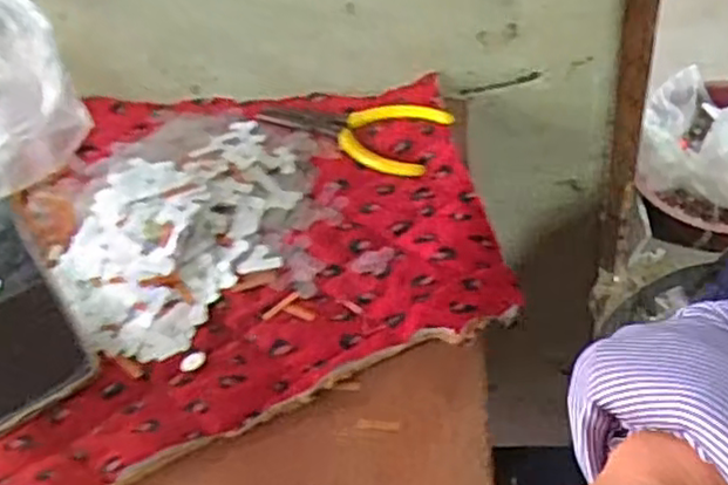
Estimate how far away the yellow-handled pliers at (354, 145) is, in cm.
49.9
